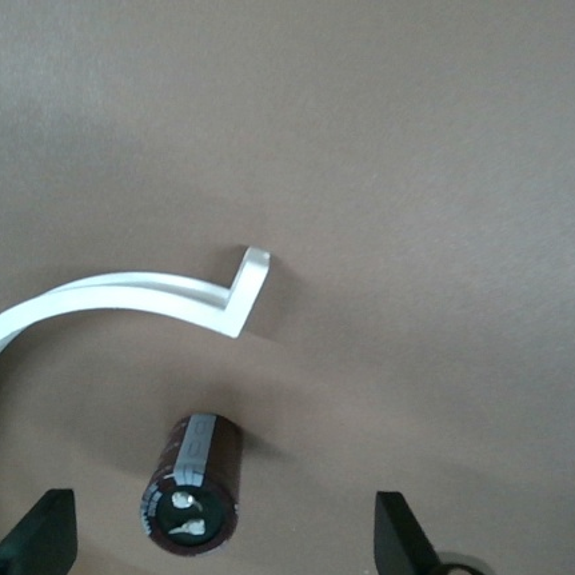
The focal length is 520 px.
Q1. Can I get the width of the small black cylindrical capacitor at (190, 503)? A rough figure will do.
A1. 3 centimeters

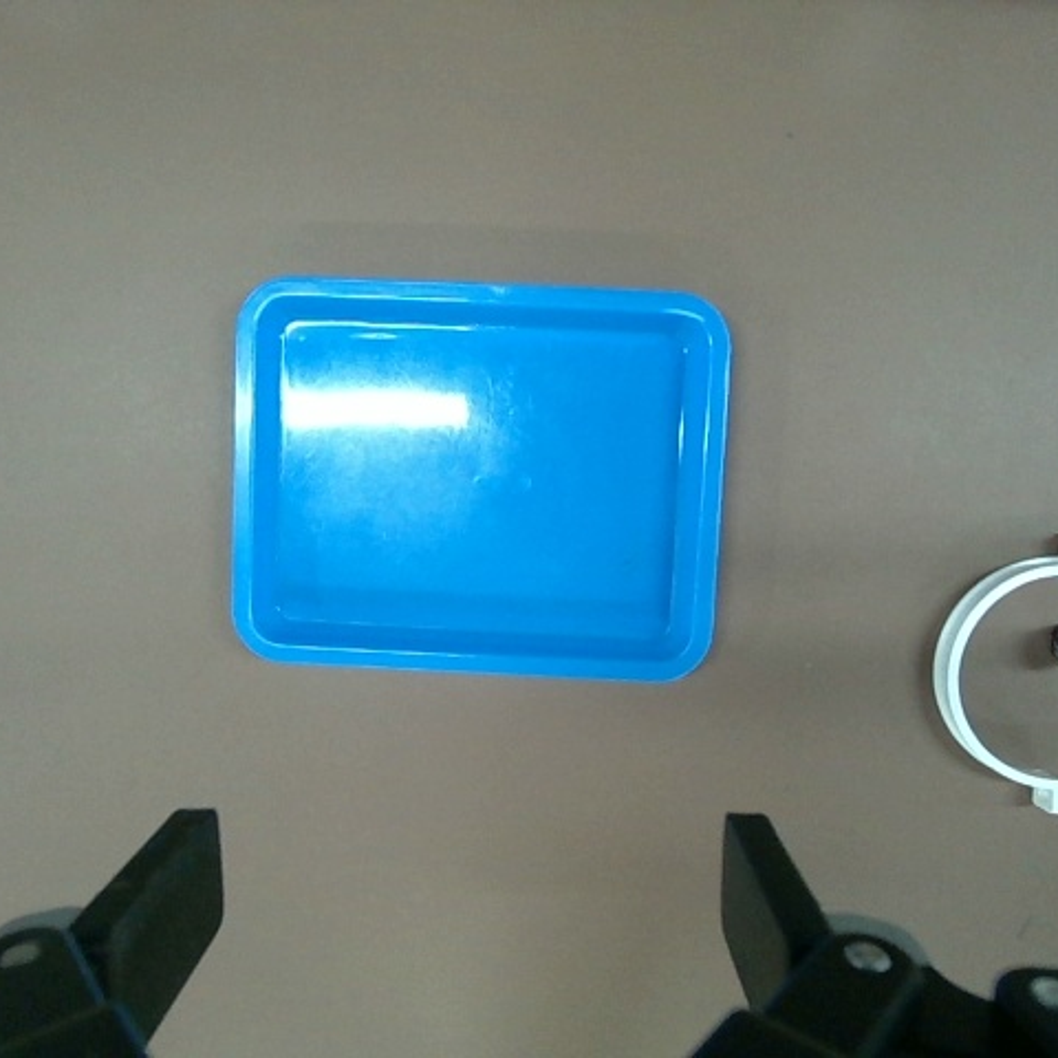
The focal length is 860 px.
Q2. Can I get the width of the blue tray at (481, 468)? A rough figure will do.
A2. 33 centimeters

